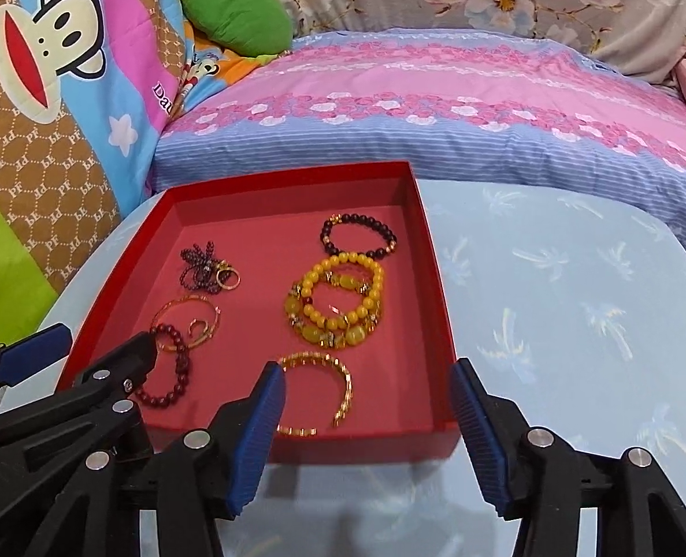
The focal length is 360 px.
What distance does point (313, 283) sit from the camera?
264 mm

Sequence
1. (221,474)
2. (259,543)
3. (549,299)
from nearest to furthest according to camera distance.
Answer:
(221,474) → (259,543) → (549,299)

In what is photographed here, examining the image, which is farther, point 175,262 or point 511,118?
point 511,118

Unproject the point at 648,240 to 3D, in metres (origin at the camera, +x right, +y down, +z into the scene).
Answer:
(0.307, -0.039, 0.264)

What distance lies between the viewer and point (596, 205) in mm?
311

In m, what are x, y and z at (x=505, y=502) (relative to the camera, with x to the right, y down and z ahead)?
(0.033, 0.047, 0.058)

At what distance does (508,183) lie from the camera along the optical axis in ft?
1.251

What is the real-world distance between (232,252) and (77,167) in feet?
0.786

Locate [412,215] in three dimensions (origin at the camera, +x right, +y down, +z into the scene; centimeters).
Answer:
(5.6, -5.1, 28.4)

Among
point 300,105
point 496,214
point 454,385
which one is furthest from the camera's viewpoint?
point 300,105

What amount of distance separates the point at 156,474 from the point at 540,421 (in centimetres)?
19.4

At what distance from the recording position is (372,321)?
0.765 ft

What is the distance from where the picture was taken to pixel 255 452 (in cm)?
8.2

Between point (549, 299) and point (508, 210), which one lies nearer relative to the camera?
point (549, 299)

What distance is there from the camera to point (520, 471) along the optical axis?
0.212ft

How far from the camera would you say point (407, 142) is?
1.265 ft

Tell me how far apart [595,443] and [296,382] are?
18.8cm

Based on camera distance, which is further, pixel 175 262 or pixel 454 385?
pixel 175 262

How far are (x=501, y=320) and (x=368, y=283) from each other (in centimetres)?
9.9

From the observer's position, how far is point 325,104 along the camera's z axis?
1.556ft

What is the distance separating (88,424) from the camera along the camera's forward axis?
7.5 centimetres

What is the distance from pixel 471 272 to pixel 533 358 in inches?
3.36
